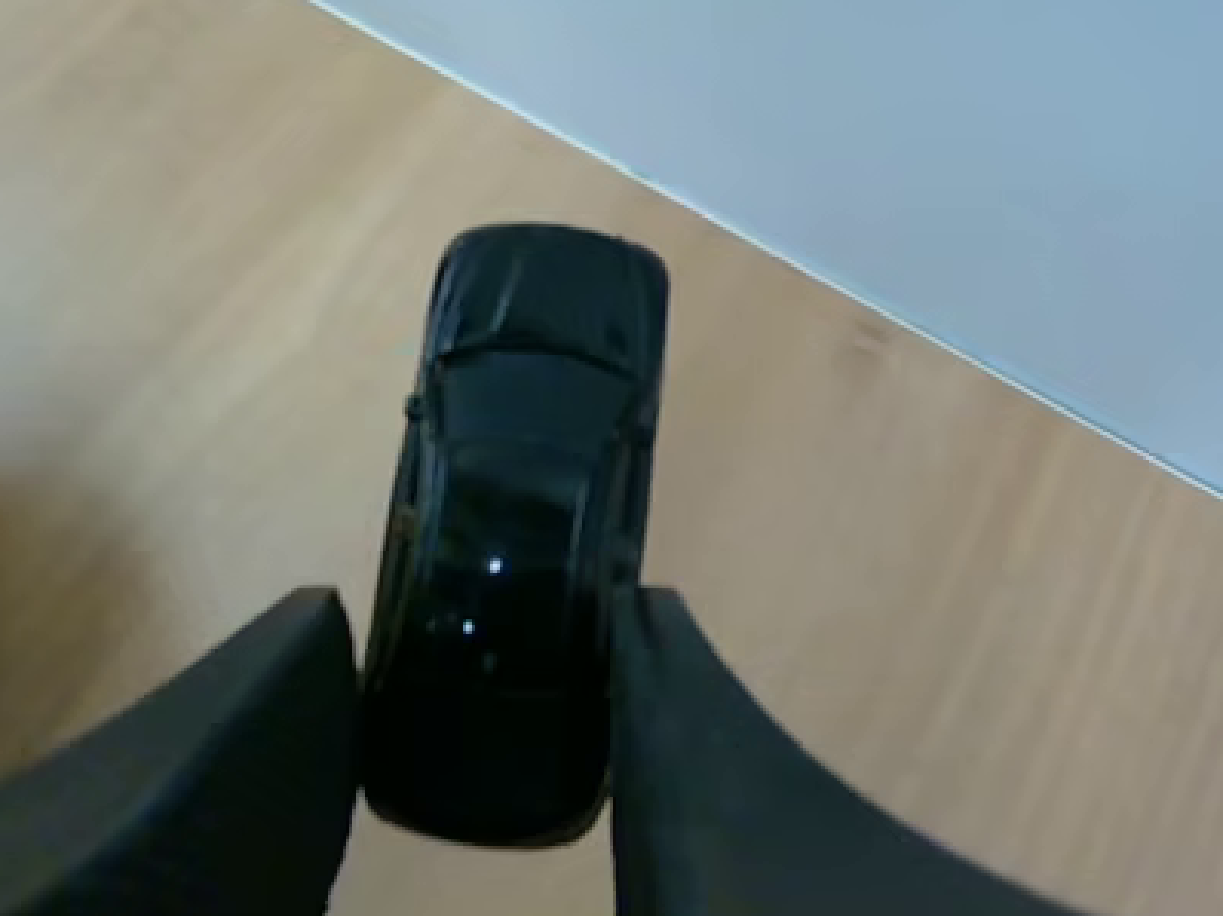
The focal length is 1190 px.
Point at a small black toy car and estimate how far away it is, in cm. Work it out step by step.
Location: (516, 519)
Edges: (469, 844), (556, 225)
Size in the image = √((556 − 469)² + (844 − 225)²) = 625 px
Real size ≈ 6.6 cm
Depth = focal length × real size / size in the image = 1190 × 6.6 / 625 = 12.6 cm
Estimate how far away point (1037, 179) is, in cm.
22.4
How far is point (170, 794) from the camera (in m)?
0.074
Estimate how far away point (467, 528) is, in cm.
11.8
